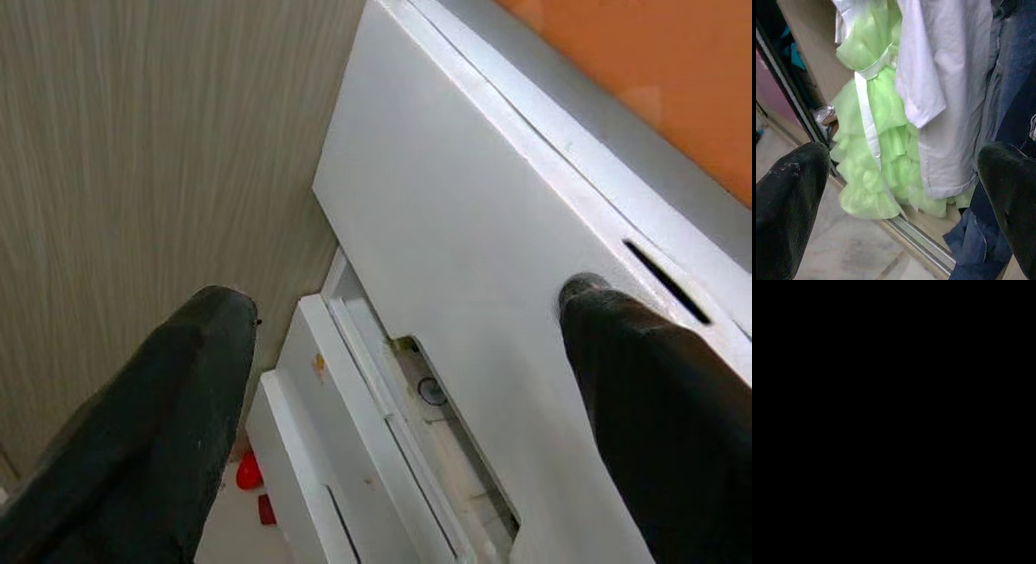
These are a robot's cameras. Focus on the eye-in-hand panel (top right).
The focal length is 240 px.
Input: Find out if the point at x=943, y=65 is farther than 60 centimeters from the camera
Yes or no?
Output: no
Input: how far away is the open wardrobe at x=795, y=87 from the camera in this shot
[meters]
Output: 0.714 meters
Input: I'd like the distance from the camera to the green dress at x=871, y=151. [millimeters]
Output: 566 millimeters
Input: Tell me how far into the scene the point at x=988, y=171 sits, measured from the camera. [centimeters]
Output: 9.2 centimeters
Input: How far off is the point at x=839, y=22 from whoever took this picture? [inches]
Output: 18.0 inches
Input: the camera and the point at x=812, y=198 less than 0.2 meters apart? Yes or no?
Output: yes
